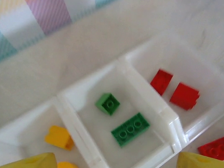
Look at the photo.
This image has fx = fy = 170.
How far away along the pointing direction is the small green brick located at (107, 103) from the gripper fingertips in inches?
8.3 inches
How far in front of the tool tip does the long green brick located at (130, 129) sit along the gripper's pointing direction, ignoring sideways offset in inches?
6.8 inches
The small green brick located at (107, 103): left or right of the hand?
Left
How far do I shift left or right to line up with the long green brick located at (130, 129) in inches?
Right 1.1 inches
